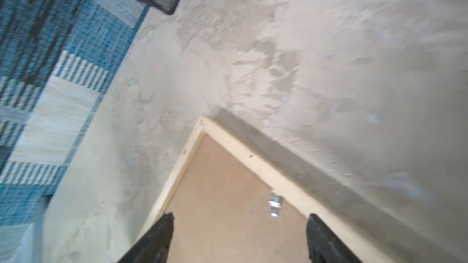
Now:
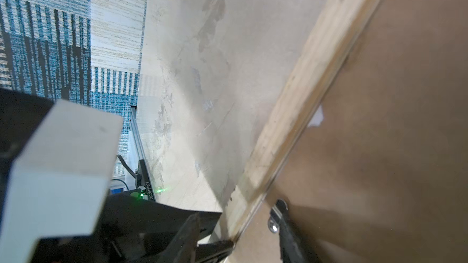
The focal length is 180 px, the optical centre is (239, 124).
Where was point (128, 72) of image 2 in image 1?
[51, 165]
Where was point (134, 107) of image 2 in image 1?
[47, 197]
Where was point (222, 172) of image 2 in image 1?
out of view
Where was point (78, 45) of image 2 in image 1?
[0, 144]
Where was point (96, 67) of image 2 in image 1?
[14, 162]
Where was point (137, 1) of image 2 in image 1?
[82, 113]
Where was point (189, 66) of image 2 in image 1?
[106, 220]
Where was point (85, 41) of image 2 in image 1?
[11, 140]
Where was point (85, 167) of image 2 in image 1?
out of view
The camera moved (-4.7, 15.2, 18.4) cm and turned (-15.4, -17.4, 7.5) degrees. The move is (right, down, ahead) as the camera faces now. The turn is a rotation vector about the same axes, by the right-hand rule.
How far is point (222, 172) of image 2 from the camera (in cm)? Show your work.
Match in image 1: out of view, so can't triangulate
Estimated depth: about 16.6 cm
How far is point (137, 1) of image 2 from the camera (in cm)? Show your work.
Match in image 1: (82, 113)
Lens distortion: small, but non-square pixels can throw off triangulation
Estimated depth: about 45.8 cm
